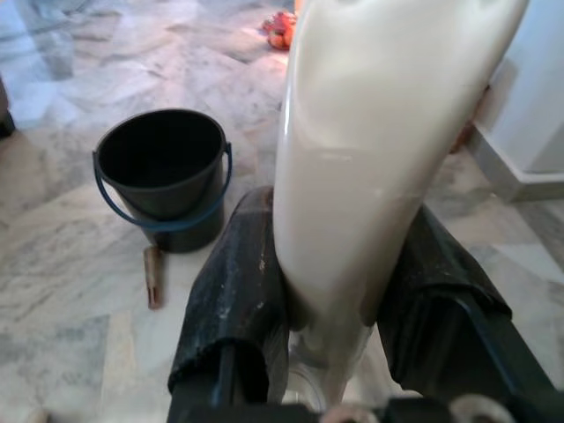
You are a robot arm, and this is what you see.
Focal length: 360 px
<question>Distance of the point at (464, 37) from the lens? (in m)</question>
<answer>0.073 meters</answer>
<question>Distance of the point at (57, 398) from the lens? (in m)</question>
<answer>0.722 meters</answer>
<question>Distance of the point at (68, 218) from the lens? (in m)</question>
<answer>1.004 meters</answer>
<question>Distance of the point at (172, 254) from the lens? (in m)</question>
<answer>0.930 meters</answer>
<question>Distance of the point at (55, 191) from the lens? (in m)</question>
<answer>1.071 meters</answer>
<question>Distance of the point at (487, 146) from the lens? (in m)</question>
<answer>1.133 meters</answer>
